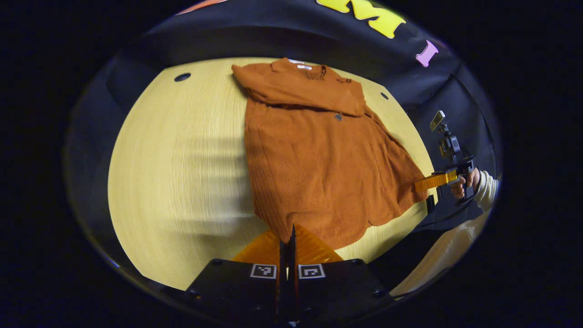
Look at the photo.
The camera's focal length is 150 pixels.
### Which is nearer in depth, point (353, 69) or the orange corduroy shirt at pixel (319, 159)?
the orange corduroy shirt at pixel (319, 159)

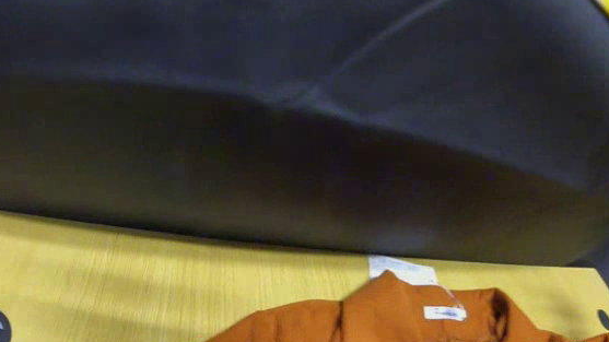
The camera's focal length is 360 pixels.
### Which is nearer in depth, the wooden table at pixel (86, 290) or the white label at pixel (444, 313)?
the wooden table

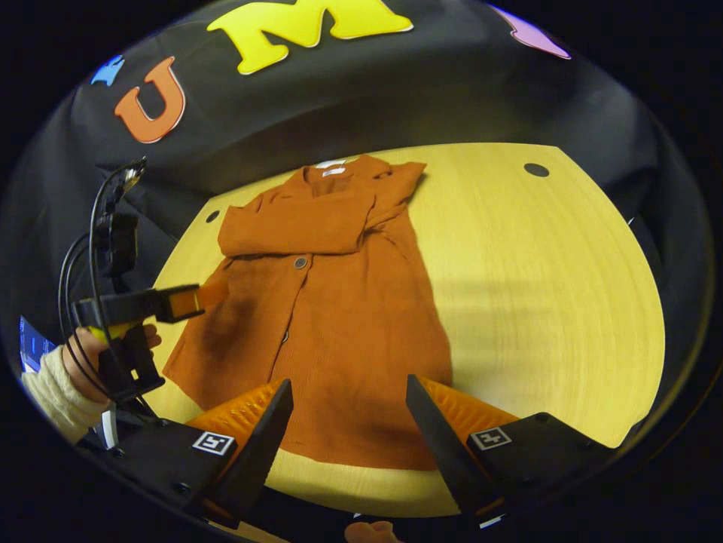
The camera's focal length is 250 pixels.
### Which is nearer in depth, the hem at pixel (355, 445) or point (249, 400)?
point (249, 400)

